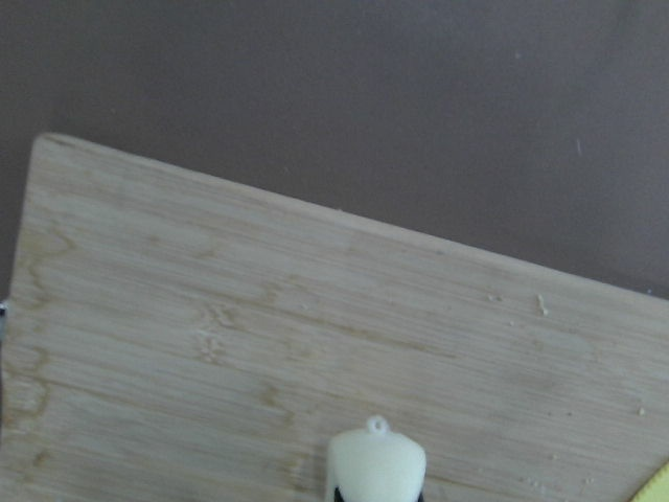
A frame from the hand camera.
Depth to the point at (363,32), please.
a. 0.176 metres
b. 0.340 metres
a
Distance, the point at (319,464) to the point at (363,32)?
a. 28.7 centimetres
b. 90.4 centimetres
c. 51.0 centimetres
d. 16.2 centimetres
d
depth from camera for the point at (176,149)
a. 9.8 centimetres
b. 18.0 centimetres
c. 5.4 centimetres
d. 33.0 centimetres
b
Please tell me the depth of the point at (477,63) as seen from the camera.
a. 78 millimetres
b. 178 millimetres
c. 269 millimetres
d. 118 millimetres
b
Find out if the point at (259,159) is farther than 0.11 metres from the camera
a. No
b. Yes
b
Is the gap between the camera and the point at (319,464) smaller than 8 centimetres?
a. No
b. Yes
a
